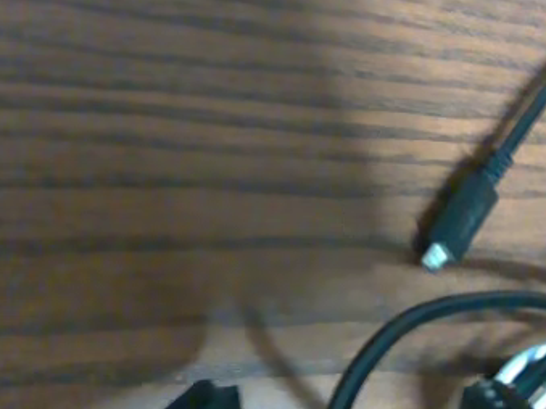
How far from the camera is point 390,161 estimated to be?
0.413 ft

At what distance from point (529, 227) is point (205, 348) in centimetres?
9.4

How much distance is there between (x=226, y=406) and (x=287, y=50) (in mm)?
76

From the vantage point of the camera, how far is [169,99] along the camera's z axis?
0.11 meters

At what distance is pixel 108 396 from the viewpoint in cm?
10.7

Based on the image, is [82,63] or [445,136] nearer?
[82,63]

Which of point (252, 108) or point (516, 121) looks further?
point (516, 121)

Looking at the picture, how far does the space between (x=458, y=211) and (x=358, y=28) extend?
0.05 m

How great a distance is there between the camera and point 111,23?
0.352 feet

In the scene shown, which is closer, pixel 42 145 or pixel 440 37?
pixel 42 145

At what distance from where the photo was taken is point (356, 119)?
0.404 ft

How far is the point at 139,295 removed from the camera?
109mm

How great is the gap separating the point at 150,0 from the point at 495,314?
114 millimetres

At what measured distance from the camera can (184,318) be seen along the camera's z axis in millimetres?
111

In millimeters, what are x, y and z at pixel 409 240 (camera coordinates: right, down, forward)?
(34, 9, 128)

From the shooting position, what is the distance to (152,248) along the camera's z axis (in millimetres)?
109

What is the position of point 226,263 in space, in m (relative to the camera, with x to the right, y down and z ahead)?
(-0.010, 0.013, 0.114)
